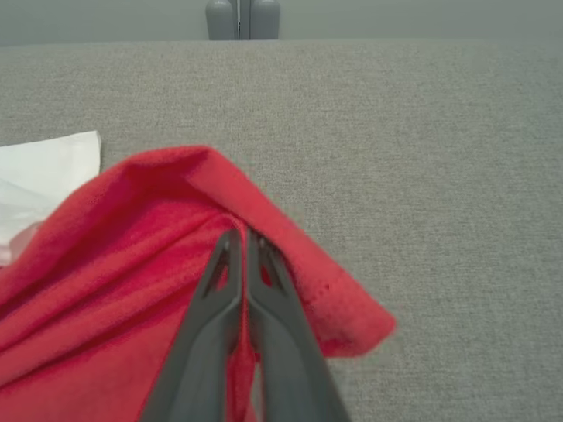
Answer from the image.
### How far away does point <70, 100> sit from the point where this was shot?
[1] 53.6 cm
[2] 25.1 cm
[3] 114.7 cm
[4] 245.1 cm
2

### Depth order question: does point <167, 121> come after point <208, 8> going away from the camera?
[1] Yes
[2] No
2

### Looking at this photo, what's the depth of point <407, 161>?
[1] 23.9 cm
[2] 12.2 cm
1

### Tell me how far it is between point <496, 334> and point <547, 361>.
[1] 3.9 cm
[2] 2.4 cm
2

### Could you check which is nearer to the camera, point <547, 361> or point <166, 81>?
[1] point <547, 361>
[2] point <166, 81>
1

